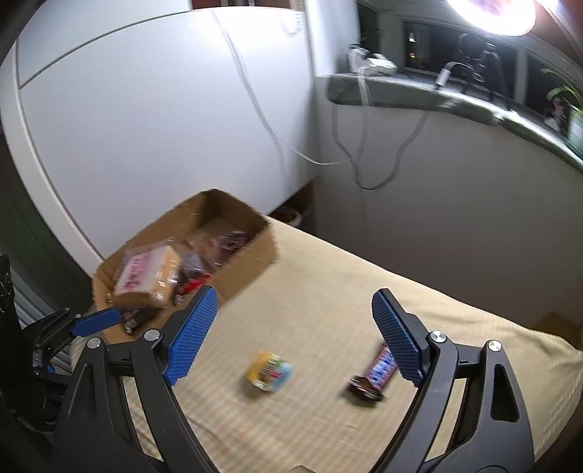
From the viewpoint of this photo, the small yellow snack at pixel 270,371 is 18.8 centimetres away.
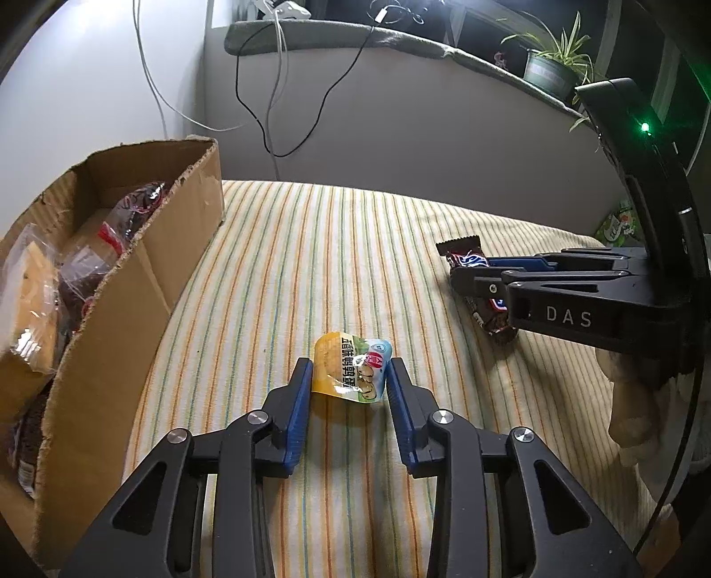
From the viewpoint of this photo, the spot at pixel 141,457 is 8.2 centimetres away.
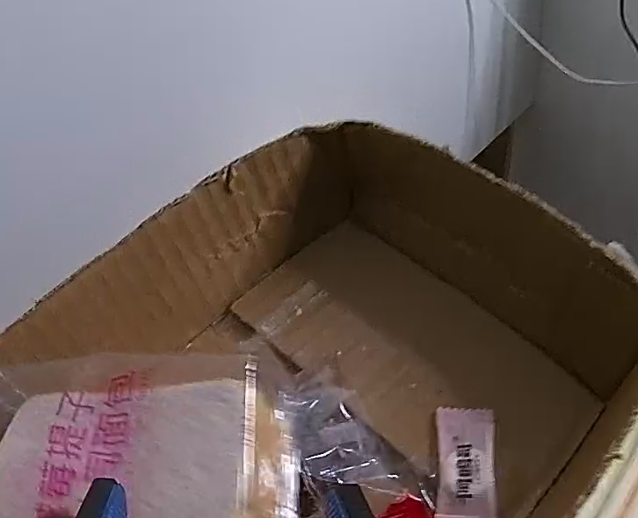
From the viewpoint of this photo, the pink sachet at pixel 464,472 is 17.4 centimetres away.
